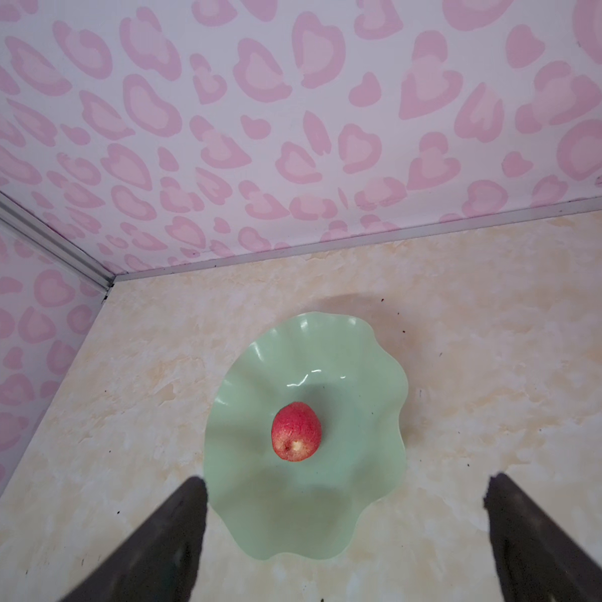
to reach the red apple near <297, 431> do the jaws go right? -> No
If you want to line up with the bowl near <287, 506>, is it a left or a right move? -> left
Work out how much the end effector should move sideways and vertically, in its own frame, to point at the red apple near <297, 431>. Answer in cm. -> 4.3 to the left / 17.7 down
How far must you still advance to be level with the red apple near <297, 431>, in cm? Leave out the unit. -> 18.9
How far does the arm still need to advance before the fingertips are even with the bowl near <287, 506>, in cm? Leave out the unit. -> 15.4
